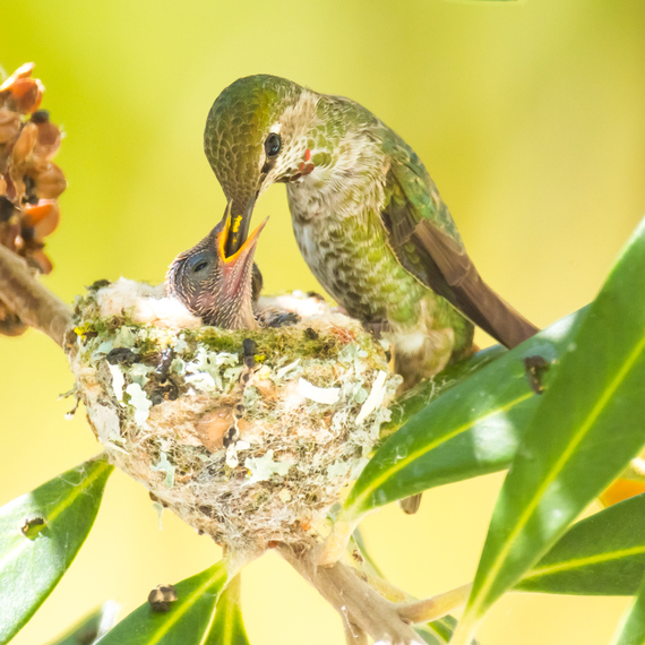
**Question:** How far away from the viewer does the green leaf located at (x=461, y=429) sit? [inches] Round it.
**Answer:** About 5 in.

